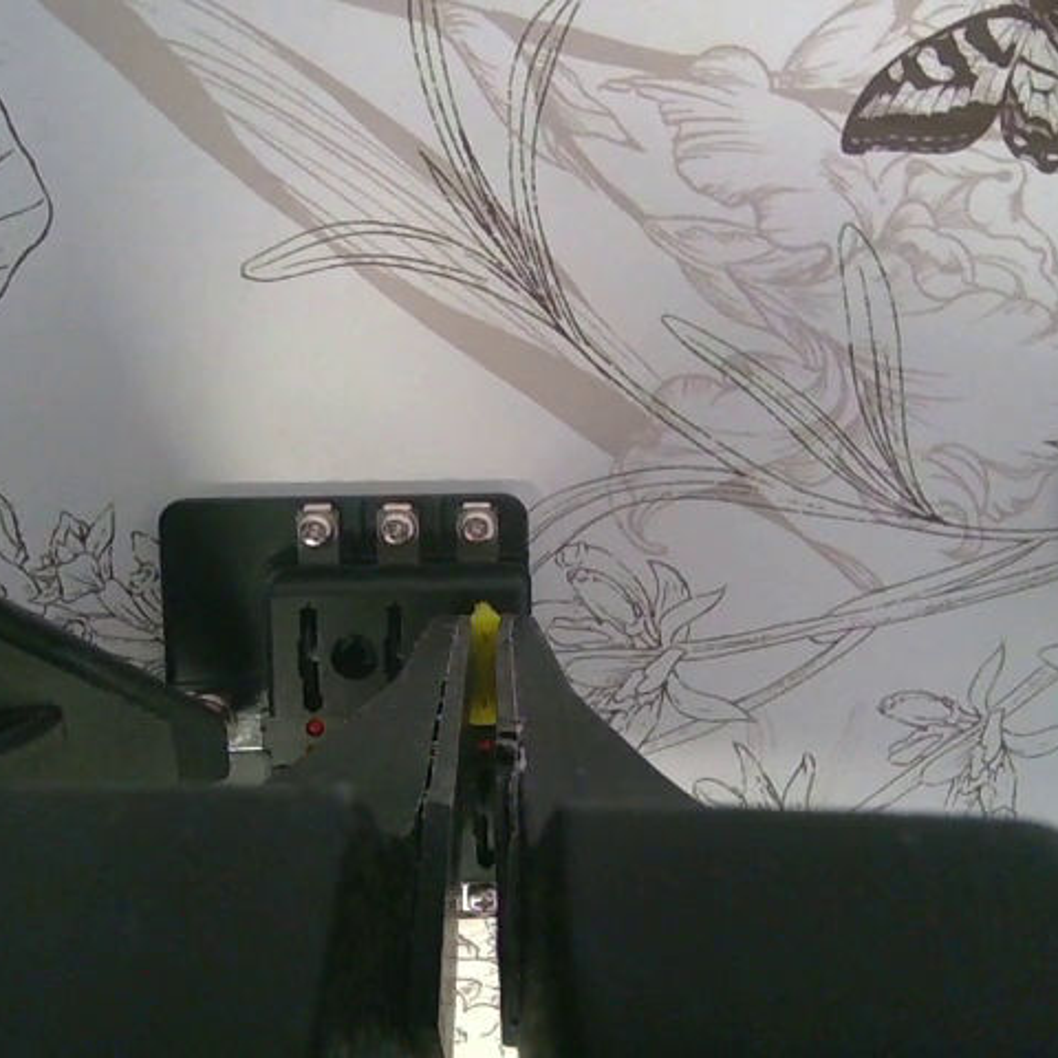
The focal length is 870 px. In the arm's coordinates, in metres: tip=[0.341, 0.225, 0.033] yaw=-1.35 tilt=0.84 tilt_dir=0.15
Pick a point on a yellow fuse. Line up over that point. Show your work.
Yellow fuse: pixel (481, 622)
Spot straight below the gripper: (454, 617)
Gap right in the picture ≈ 0.003 m
Gap up in the picture ≈ 0.004 m
Picture right, in the arm's axes = (cos(yaw), sin(yaw)) = (cos(-1.35), sin(-1.35)) = (0.219, -0.976)
Picture up, in the arm's axes = (-sin(yaw), cos(yaw)) = (0.976, 0.219)
Move = gap right × picture right + gap up × picture up = 0.003 × (0.219, -0.976) + 0.004 × (0.976, 0.219) = (0.005, -0.002) m
Goal = tip + move = (0.341, 0.225) + (0.005, -0.002) = (0.346, 0.223) m
Length of the move = √(0.005² + (-0.002)²) = 0.005 m
Lined up to begin with (within 0.02 m)? 0.005 < 0.02, so yes
